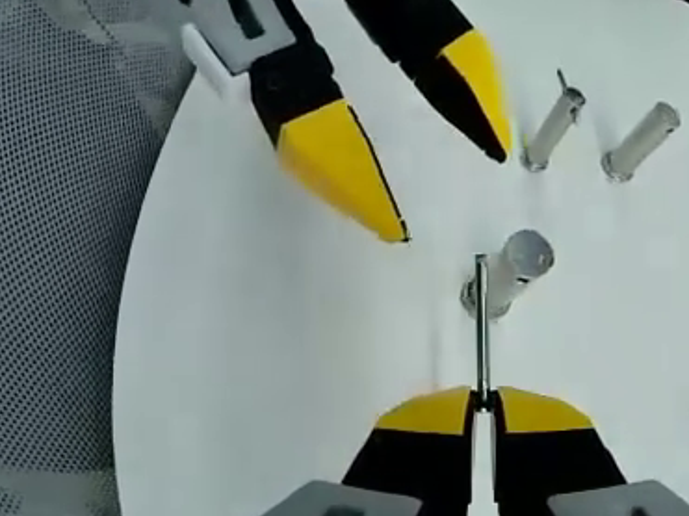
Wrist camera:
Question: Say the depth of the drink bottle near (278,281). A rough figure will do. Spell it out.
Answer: Not in frame

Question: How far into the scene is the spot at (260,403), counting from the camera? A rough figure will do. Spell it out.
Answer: Eighteen centimetres

